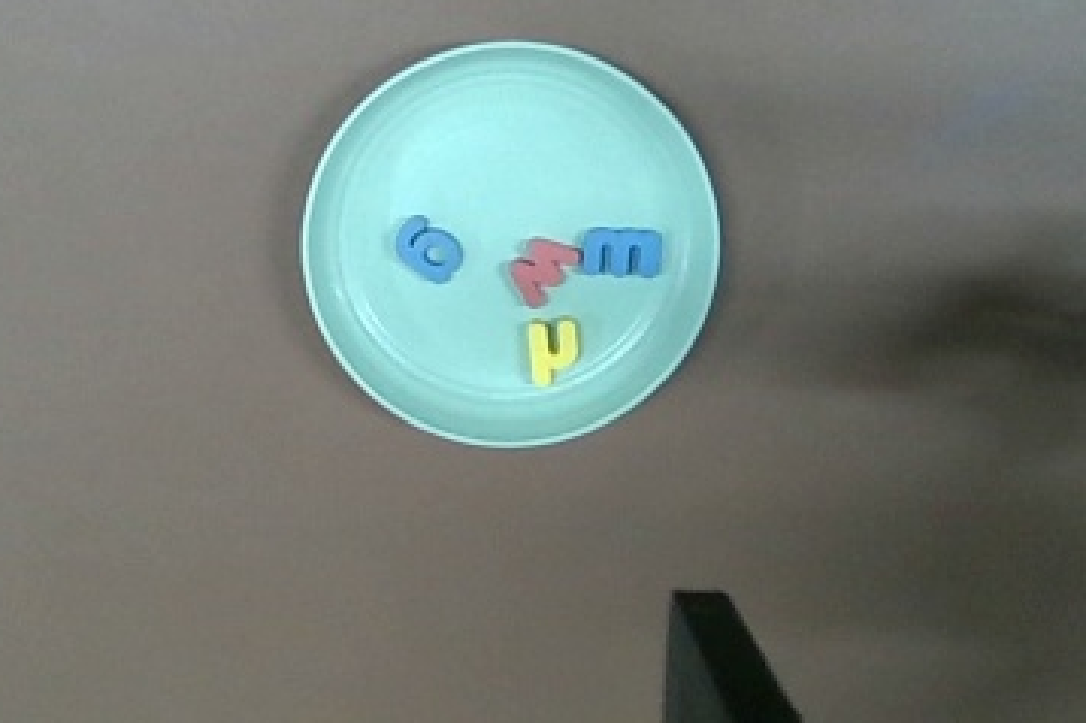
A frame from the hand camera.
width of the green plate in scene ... 7.8 inches
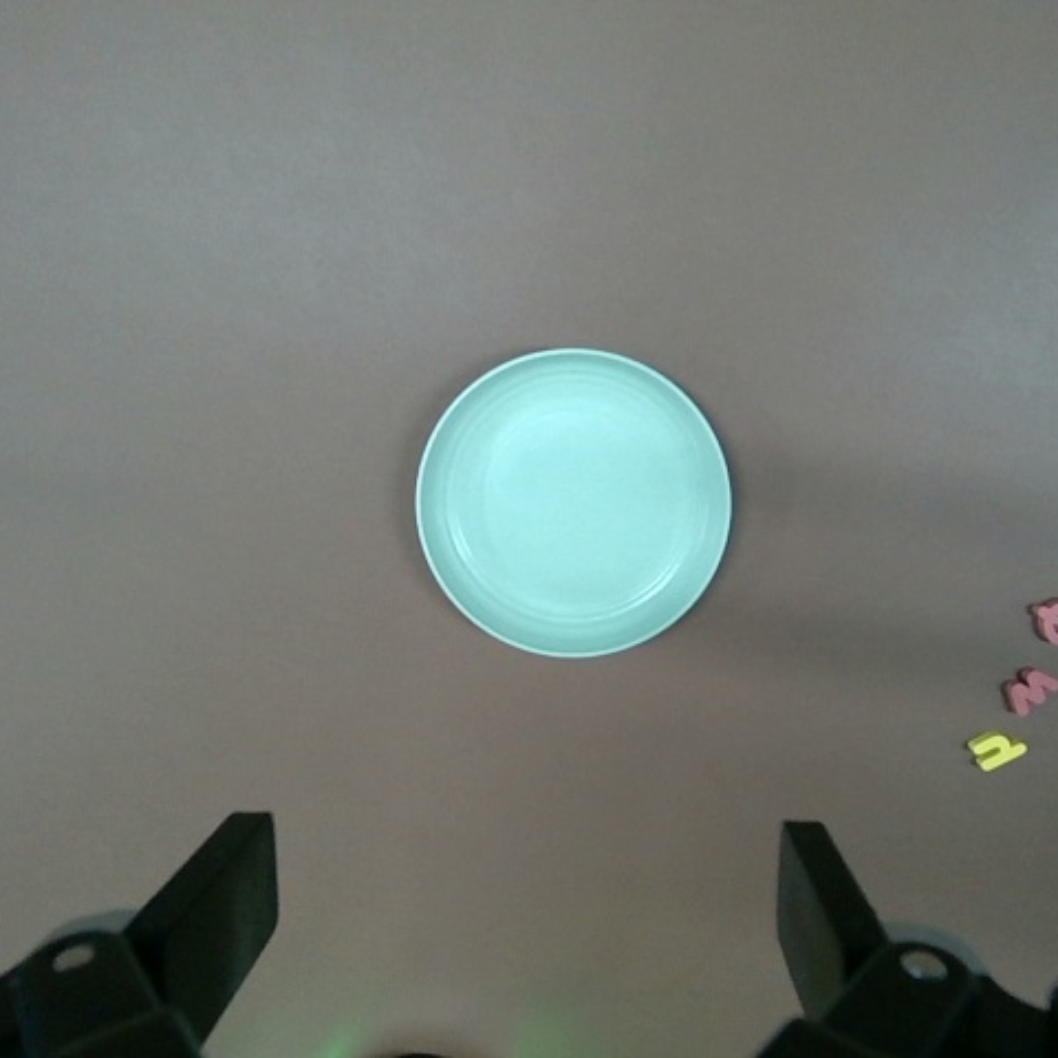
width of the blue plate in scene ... 7.8 inches
